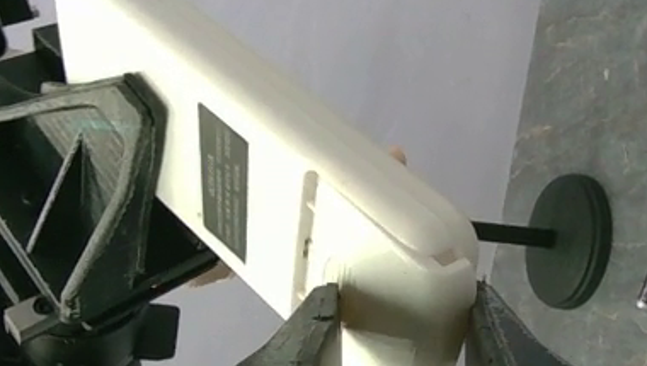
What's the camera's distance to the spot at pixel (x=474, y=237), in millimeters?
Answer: 134
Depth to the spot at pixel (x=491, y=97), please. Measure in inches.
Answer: 32.1
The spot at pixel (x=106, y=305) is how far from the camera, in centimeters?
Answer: 22.9
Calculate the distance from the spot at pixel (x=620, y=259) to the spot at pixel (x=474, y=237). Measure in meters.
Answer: 0.449
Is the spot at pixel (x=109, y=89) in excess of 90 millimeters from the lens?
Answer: Yes
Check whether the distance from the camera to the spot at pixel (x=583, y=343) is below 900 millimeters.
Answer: Yes
